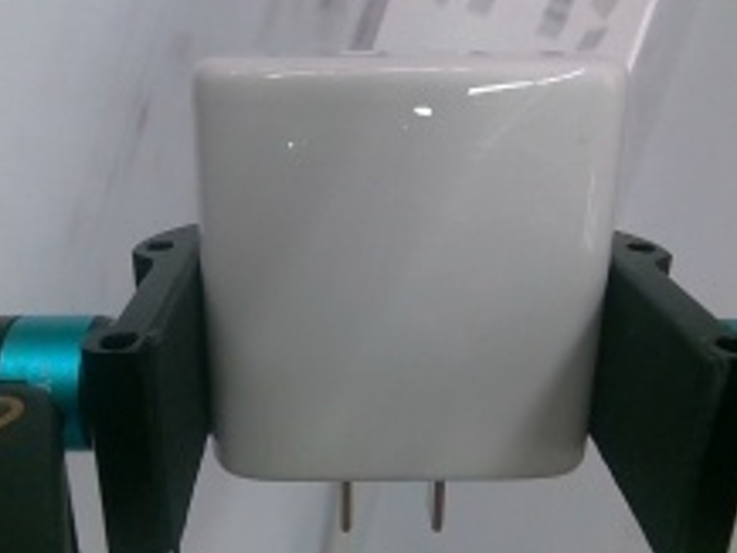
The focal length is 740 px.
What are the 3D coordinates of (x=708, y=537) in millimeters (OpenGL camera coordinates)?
(36, -28, -80)

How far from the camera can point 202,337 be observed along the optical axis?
0.10 meters

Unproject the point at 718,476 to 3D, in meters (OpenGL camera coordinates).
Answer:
(0.036, -0.021, -0.077)

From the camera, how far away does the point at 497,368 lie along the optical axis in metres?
0.10

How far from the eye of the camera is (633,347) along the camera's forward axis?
9.0cm

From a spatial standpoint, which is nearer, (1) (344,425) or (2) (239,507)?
(1) (344,425)

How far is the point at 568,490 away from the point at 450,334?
0.22m

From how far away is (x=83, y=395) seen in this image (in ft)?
0.25

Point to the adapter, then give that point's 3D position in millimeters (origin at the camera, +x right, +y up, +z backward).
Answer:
(395, 266), at (3, 1, -92)

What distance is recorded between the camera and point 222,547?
0.29 meters

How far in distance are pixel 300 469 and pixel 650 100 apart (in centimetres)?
25.0

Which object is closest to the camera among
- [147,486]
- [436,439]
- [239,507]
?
[147,486]

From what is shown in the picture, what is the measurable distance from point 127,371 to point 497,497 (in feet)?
0.79

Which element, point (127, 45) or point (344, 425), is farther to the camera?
point (127, 45)

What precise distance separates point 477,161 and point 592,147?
0.54 inches

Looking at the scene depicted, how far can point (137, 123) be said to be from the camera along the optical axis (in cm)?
28.9

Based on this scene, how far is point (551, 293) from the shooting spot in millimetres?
94

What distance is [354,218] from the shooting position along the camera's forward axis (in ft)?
0.29
